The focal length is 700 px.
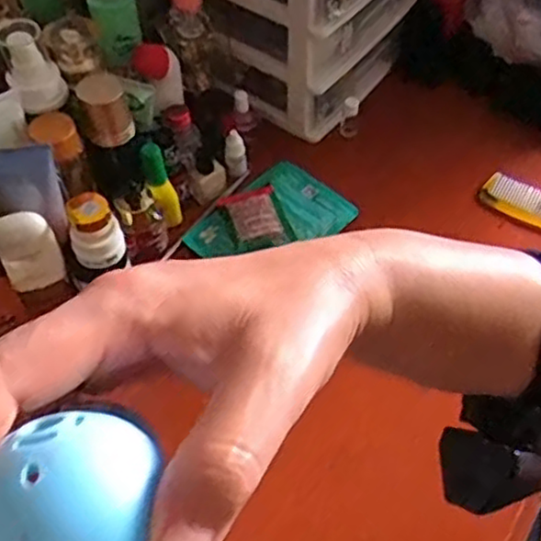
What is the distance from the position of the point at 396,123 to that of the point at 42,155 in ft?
1.61

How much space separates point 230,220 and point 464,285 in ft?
1.47

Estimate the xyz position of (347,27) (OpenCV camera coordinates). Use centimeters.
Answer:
(7.8, -24.3, 69.4)

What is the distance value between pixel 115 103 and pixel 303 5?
0.19m

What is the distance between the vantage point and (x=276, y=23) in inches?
26.68

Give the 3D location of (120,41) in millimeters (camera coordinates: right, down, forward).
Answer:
(-132, -204, 639)

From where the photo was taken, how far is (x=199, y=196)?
70.0cm

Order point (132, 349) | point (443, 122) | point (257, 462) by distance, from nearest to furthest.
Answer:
point (257, 462) → point (132, 349) → point (443, 122)

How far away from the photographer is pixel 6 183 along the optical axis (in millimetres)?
588

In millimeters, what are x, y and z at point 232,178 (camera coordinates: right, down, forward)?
(-38, -95, 727)

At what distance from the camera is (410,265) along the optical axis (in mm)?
237

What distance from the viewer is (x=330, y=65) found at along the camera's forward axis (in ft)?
2.28

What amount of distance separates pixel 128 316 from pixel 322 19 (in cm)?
52.9

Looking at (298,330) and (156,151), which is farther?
(156,151)

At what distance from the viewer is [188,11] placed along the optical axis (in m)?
0.64

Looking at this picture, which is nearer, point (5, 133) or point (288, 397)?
point (288, 397)

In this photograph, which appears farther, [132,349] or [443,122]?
[443,122]

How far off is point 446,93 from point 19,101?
19.88 inches

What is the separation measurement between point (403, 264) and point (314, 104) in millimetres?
522

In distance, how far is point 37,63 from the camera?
1.886ft

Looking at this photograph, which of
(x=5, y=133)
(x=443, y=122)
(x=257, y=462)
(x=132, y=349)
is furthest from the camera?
(x=443, y=122)

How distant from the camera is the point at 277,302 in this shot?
20.3cm

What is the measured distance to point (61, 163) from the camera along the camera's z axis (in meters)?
0.60
